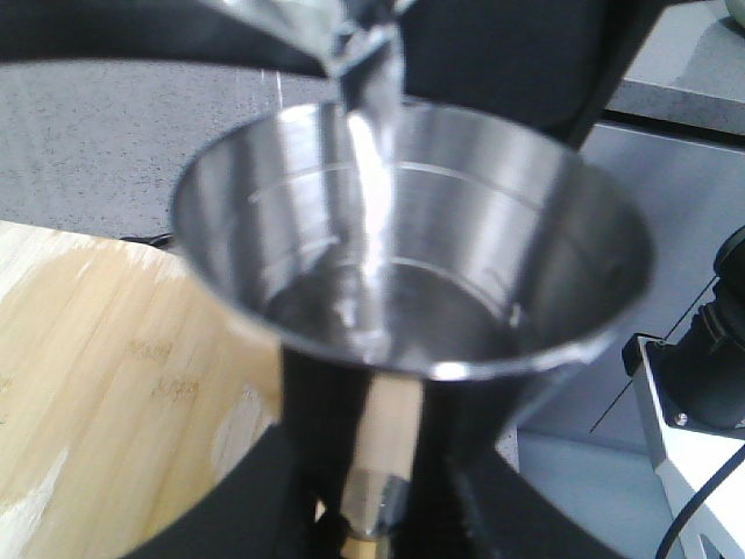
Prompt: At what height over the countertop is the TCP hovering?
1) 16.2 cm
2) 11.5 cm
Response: 1

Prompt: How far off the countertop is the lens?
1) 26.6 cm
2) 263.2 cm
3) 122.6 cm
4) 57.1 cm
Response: 1

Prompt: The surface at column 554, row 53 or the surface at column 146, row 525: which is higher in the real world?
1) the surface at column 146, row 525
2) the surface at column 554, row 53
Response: 2

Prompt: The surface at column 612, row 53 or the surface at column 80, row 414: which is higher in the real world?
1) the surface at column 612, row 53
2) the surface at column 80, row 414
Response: 1

